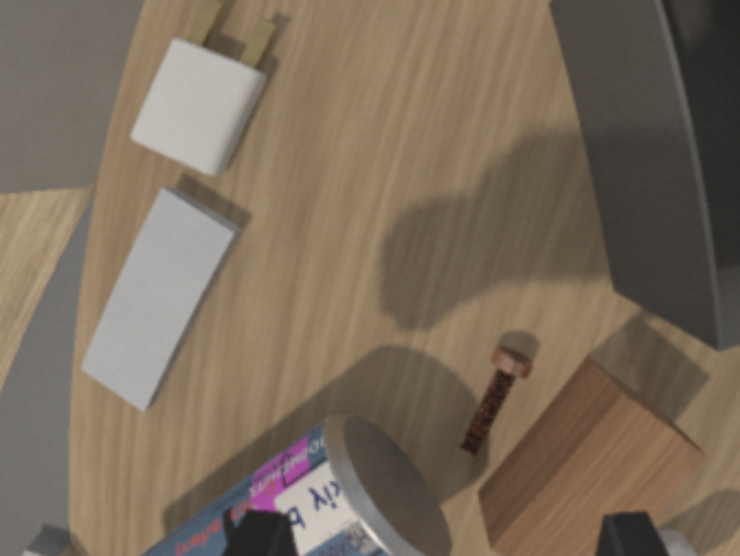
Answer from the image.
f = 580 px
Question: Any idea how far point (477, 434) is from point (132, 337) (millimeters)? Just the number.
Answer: 132

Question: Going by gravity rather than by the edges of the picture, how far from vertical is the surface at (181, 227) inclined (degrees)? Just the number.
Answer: 90

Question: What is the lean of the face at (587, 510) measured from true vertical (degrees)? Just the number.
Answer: 90

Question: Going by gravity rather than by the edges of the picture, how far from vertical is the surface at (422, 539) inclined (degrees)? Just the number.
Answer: 1

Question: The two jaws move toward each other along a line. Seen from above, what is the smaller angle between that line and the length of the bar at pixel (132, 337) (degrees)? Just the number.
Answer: 57

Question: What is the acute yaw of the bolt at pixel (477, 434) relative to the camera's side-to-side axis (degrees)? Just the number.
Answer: 67

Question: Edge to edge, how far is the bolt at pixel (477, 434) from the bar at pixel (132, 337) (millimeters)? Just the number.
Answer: 100

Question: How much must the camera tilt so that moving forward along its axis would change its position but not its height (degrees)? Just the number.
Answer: 80

